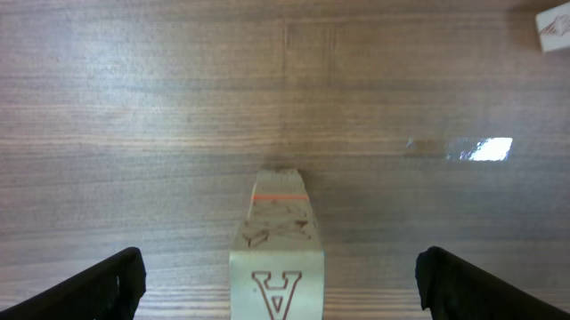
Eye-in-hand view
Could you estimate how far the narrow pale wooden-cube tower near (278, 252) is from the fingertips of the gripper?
Something like 0.6 centimetres.
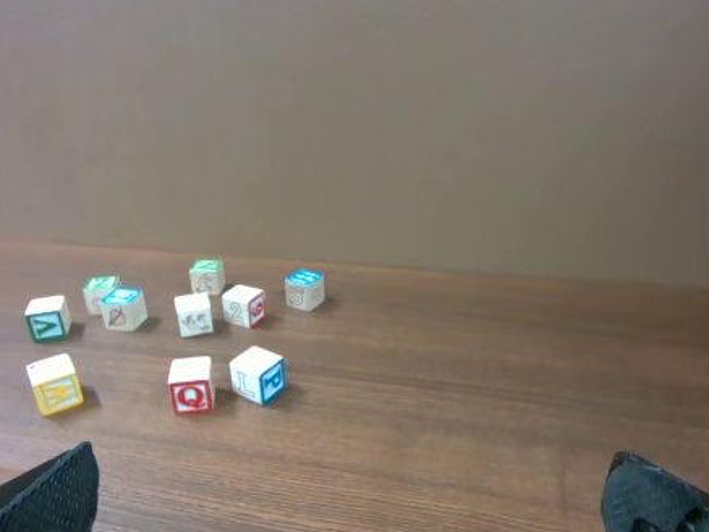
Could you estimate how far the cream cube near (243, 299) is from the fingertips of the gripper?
Something like 40.7 centimetres.
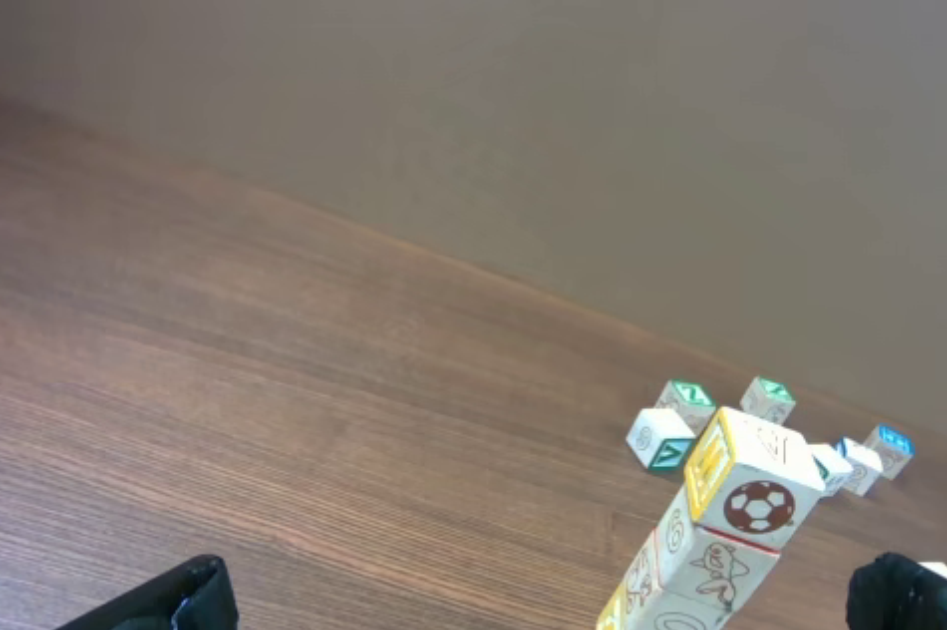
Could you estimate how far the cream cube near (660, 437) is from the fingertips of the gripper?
Something like 34.0 centimetres.
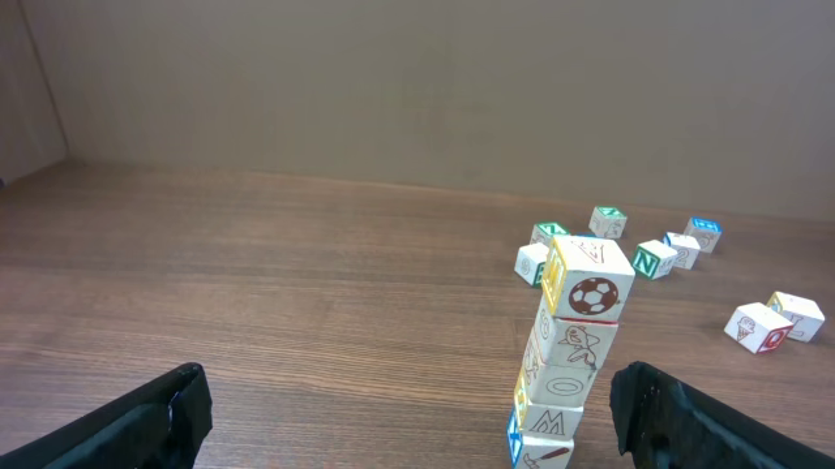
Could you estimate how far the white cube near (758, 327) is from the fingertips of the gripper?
Something like 39.2 centimetres.
